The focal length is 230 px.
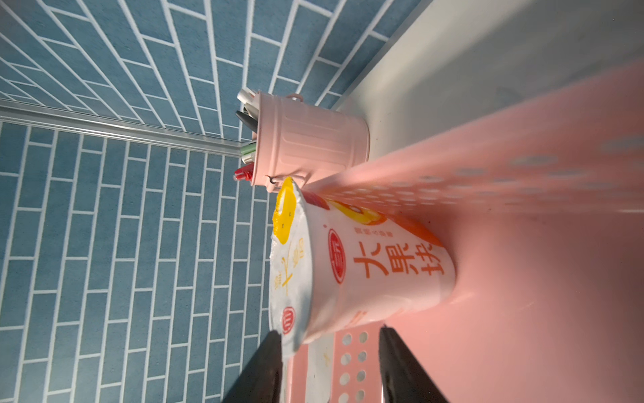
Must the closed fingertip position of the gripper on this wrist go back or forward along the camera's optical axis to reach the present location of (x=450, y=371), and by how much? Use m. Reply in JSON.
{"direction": "forward", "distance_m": 0.038}

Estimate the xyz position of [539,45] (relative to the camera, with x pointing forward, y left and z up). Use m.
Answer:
(0.109, -0.104, 0.073)

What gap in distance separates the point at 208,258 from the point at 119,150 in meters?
0.312

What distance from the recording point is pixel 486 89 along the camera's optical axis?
0.132 metres

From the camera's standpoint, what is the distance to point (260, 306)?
61.9 cm

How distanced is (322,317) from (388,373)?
0.095ft

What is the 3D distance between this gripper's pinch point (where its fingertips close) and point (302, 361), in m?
0.092

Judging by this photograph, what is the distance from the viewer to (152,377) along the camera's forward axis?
20.52 inches

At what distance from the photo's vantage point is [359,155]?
23.6cm

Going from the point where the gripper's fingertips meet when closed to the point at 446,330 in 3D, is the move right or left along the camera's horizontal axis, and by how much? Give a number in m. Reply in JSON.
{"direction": "right", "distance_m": 0.073}

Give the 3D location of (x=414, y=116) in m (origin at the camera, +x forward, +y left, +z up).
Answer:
(0.184, -0.073, 0.070)

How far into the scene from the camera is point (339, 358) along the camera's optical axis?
6.87 inches

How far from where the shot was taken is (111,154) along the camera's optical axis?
0.526 metres

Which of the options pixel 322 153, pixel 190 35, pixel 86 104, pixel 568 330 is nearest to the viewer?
pixel 568 330

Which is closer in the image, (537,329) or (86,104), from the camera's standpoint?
(537,329)

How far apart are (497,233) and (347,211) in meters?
0.078

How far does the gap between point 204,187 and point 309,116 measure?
47.5cm

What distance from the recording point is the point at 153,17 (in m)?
0.260

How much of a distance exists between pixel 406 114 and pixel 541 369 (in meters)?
0.171

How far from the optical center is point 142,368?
1.693 feet

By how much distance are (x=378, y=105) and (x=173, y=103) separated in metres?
0.410

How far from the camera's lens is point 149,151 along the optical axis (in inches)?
21.79

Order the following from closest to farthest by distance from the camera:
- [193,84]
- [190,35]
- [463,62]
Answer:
[463,62] → [190,35] → [193,84]

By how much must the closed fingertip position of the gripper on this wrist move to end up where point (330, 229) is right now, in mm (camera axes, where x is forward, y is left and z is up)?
(3, -2, 42)

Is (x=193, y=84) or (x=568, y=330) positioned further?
(x=193, y=84)

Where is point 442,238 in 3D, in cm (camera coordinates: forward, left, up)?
(14.5, -7.5, -1.8)

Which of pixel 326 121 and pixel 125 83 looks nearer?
pixel 326 121
